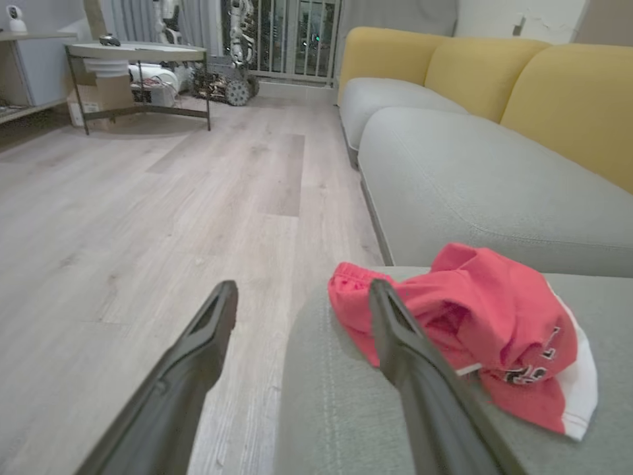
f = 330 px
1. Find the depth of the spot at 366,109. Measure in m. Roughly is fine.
1.64 metres
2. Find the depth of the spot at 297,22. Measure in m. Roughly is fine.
3.37 metres
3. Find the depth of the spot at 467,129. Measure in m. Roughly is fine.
1.18 metres
